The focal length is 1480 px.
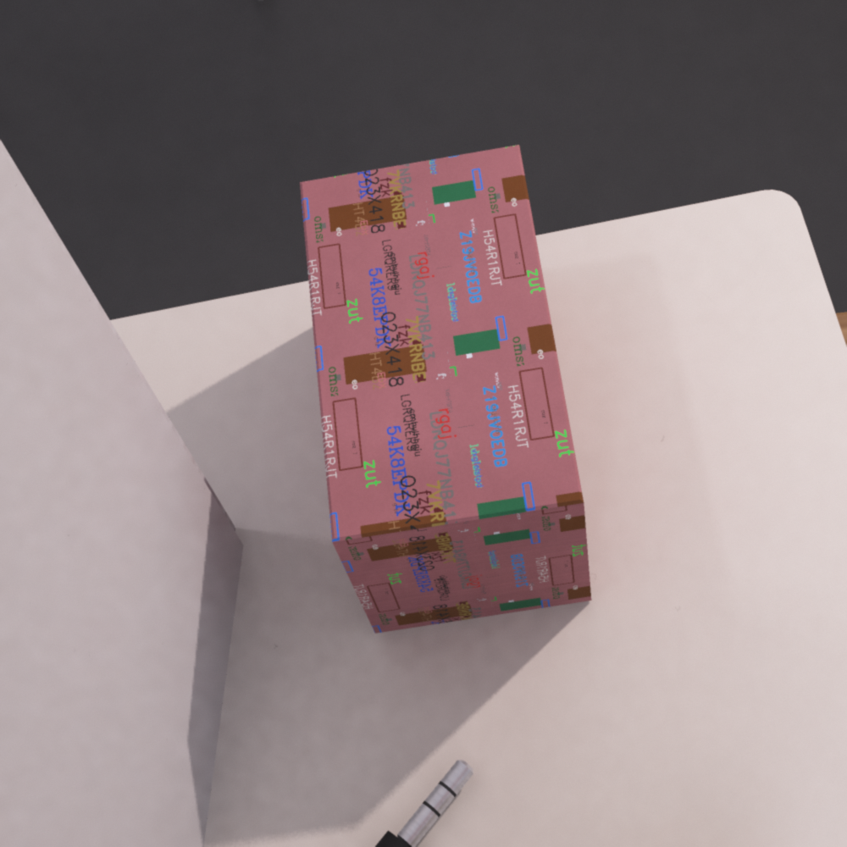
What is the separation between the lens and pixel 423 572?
0.43 metres

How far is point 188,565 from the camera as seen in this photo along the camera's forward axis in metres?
0.43

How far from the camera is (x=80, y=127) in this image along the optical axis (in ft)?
5.83

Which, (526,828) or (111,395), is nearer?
(111,395)

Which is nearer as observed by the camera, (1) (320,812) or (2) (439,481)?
(2) (439,481)

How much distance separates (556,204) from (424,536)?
4.152ft

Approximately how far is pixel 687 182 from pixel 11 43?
0.87 meters

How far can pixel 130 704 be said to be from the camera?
0.39m

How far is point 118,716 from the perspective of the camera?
14.77 inches

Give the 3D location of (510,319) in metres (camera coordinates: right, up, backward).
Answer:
(0.025, 0.030, -0.431)

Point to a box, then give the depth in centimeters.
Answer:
[441,393], 42.3 centimeters

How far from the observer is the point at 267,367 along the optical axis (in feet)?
1.72

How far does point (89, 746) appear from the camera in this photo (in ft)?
1.17

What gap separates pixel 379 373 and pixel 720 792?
160 mm

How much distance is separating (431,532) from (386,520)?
0.01 meters

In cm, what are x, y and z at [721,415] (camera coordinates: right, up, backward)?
(10.0, 0.3, -49.3)

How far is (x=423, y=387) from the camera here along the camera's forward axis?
1.392ft
